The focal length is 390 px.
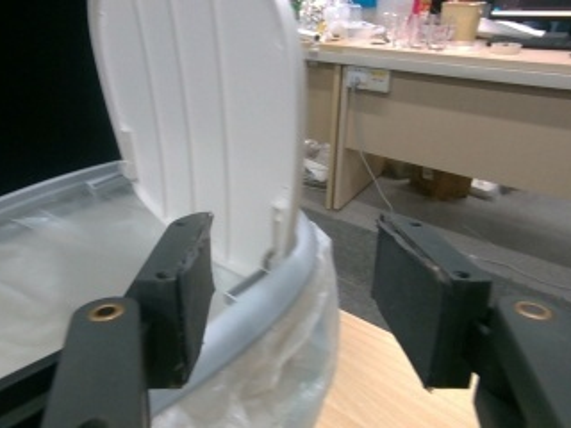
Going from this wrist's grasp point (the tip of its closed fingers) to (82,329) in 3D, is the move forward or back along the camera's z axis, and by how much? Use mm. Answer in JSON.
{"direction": "back", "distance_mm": 53}

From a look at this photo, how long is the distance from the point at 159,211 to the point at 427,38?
60.82 inches

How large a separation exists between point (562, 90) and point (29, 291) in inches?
57.00

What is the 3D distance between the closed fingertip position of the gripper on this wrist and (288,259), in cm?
6.3

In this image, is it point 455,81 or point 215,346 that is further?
point 455,81

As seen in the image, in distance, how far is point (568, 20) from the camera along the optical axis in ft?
4.57

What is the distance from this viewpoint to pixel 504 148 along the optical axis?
1389 mm

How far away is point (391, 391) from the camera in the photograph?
394 millimetres

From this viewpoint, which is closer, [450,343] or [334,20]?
[450,343]

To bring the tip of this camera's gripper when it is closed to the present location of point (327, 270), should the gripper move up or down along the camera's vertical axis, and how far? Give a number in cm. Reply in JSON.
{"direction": "down", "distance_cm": 2.3}

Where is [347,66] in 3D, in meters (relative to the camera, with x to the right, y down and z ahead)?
(0.246, -0.596, 1.588)

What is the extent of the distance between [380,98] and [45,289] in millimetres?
1516

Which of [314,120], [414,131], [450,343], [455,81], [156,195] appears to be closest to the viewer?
[450,343]

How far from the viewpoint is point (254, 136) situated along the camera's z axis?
0.544 feet

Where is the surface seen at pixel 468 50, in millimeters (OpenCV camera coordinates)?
(634, -569, 1390)

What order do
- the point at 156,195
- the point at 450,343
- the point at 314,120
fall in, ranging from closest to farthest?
the point at 450,343 → the point at 156,195 → the point at 314,120

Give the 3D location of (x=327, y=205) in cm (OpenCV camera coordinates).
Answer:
(20.5, -4.0, 195.8)

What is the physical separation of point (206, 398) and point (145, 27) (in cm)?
17.9

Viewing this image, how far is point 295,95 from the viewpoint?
0.14m

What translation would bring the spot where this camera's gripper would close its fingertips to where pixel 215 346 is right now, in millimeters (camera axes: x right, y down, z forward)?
(-26, 41, 25)

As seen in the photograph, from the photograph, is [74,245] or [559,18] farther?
[559,18]

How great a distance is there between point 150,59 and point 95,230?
5.12 inches

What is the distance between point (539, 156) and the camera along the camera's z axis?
1.33 m

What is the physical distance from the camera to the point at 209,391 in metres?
0.13

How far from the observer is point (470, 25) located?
151.8 cm

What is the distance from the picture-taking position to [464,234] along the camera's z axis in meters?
1.75

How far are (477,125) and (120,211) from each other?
4.645ft
